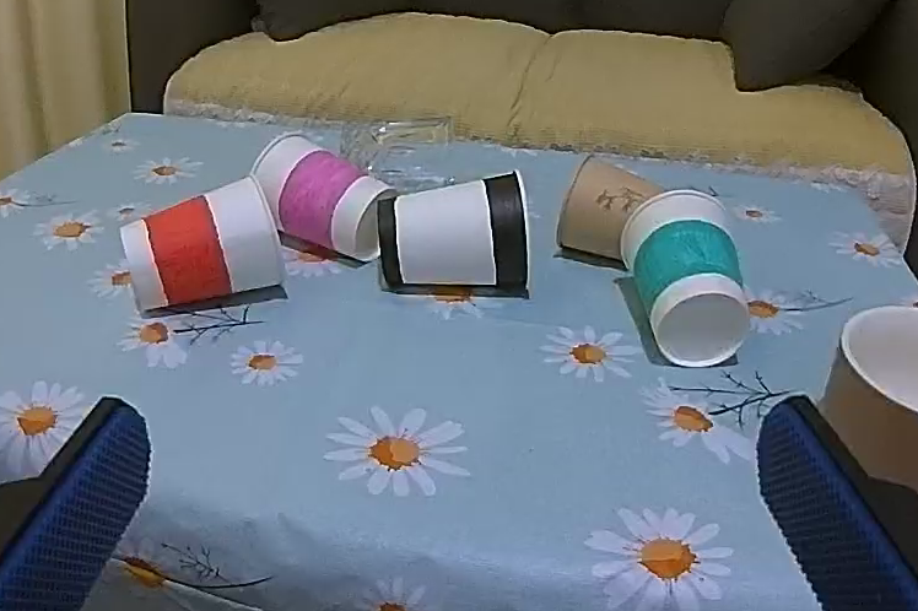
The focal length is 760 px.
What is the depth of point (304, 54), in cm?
117.6
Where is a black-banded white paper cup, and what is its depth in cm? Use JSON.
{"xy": [465, 234], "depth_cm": 45.5}
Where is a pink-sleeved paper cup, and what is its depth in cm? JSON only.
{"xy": [322, 196], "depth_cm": 49.6}
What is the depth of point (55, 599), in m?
0.076
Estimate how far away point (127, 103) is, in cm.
140.9
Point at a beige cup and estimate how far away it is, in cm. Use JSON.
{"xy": [601, 196], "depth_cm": 49.6}
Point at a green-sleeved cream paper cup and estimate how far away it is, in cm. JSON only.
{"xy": [676, 245], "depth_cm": 41.5}
